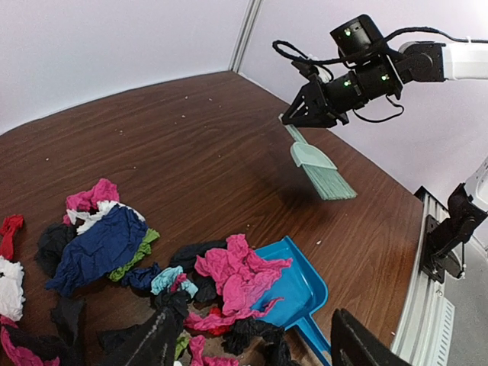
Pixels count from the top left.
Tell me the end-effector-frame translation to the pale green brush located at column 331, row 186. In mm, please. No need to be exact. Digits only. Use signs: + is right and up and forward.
113, -55, 266
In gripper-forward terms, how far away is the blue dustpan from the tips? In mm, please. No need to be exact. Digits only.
168
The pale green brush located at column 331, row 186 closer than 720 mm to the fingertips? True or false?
true
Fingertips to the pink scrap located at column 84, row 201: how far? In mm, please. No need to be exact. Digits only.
276
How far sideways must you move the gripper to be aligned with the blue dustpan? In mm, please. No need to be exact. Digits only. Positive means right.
67
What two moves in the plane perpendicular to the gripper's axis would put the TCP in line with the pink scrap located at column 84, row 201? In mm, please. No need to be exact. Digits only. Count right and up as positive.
-208, -38
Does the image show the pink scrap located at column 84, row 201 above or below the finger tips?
above
